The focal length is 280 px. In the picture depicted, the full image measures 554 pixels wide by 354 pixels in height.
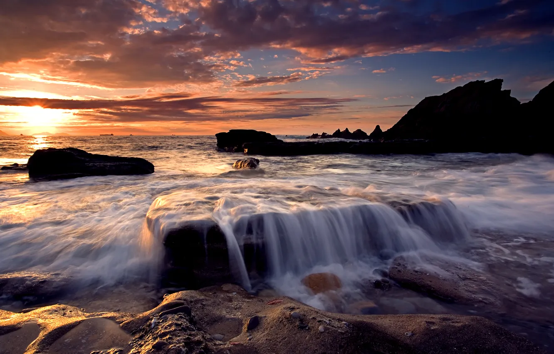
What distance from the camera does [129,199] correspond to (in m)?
7.11

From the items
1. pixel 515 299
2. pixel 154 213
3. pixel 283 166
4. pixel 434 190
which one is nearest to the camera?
pixel 515 299

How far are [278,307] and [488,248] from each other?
164 inches

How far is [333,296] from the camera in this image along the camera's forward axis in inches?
131

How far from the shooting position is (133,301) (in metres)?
3.15

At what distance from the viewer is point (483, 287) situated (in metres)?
3.45

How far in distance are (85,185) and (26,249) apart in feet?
17.4

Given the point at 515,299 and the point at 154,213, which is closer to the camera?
the point at 515,299

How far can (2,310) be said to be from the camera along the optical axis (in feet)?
9.09

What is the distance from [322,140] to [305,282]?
163ft

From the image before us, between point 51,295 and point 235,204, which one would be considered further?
point 235,204

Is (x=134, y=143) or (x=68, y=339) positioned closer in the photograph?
(x=68, y=339)

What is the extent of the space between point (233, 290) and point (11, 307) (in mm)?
2348

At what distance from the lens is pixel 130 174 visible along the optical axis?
1153 cm

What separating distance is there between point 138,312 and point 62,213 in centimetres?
455

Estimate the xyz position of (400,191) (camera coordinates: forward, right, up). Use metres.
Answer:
(8.38, 3.75, -0.44)

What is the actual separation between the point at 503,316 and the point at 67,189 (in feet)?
35.0

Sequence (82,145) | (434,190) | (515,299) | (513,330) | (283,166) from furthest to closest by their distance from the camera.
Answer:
(82,145)
(283,166)
(434,190)
(515,299)
(513,330)

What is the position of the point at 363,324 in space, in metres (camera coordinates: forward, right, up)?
(2.21, 0.69, -1.18)

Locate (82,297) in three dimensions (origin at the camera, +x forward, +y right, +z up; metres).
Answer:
(3.24, -2.29, -1.41)

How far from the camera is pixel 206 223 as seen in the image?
4.00 metres

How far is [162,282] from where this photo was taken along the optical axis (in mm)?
3574

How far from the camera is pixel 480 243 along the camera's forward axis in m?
5.01
